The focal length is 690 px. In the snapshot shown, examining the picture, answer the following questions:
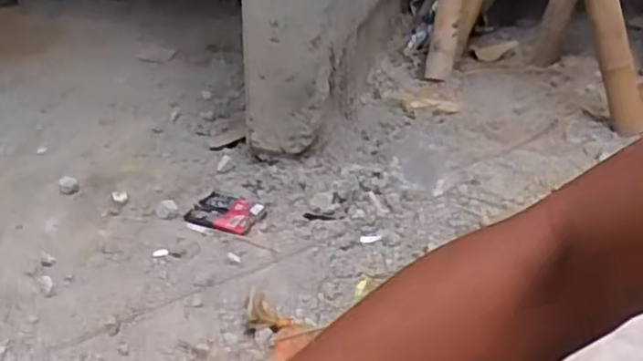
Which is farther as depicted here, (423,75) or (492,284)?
(423,75)

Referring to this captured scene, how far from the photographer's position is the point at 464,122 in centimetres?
140.8

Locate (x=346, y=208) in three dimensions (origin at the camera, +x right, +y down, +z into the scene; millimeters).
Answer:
(38, 42, 1032)

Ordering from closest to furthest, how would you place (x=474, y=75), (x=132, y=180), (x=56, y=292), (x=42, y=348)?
(x=42, y=348)
(x=56, y=292)
(x=132, y=180)
(x=474, y=75)

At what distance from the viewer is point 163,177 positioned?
3.699 feet

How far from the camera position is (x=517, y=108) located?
150.0 cm

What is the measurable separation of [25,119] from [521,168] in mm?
973

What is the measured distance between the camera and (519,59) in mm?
1870

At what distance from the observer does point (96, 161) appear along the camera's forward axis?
1190mm

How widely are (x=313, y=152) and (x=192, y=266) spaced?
1.127 feet

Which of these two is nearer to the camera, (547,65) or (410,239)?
(410,239)

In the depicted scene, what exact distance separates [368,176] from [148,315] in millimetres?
461

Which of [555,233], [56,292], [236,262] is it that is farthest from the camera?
[236,262]

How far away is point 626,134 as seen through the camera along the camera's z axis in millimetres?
1398

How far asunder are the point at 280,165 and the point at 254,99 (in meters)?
0.117

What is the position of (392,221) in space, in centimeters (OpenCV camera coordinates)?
(10.4, 6.0, 100.7)

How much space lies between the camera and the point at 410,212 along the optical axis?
103.5cm

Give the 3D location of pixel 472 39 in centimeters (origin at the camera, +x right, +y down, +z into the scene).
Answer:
(43.9, -41.0, 199.4)

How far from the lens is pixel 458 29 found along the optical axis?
5.669 ft

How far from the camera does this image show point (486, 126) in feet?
4.601

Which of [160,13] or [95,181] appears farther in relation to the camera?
[160,13]

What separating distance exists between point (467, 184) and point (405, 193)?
12.6cm

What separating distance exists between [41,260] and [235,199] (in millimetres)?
299
